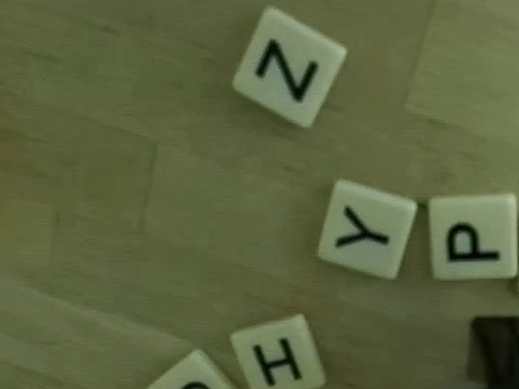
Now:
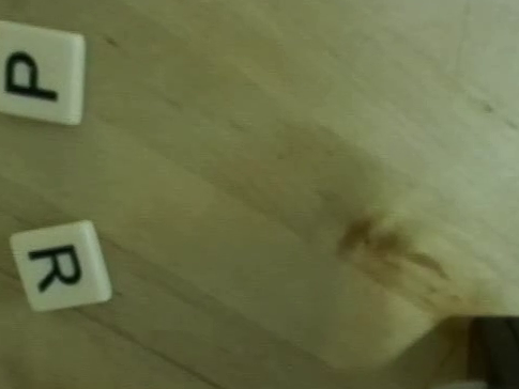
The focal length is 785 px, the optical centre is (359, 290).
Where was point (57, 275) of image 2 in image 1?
out of view
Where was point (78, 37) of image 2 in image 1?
[511, 197]
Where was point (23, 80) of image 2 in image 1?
[464, 248]
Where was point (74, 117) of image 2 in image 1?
[514, 268]
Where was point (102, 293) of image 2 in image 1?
out of view
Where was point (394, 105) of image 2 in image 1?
out of view
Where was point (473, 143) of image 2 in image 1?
out of view
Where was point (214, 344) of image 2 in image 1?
out of view
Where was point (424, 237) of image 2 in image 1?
out of view
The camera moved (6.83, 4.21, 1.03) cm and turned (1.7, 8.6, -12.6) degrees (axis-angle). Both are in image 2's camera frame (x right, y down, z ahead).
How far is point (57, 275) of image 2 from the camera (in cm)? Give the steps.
Same point in image 1: out of view, so can't triangulate
Depth ~ 17.9 cm
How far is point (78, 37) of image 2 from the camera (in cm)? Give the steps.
Same point in image 1: (511, 197)
Lens distortion: small
Corrected for the turn = (511, 197) rotated by (-1.7, -8.6, 12.6) degrees = (406, 244)
Disparity in x = 406 - 78 = 328 px
Pixels from centre = 406 - 359 = 47 px
Depth = (focal length * move right - pixels from centre * move ahead) / disparity = (785 * 6.83 - 47 * 1.03) / 328 = (5361.55 - 48.41) / 328 = 5313.14 / 328 = 16.2 cm
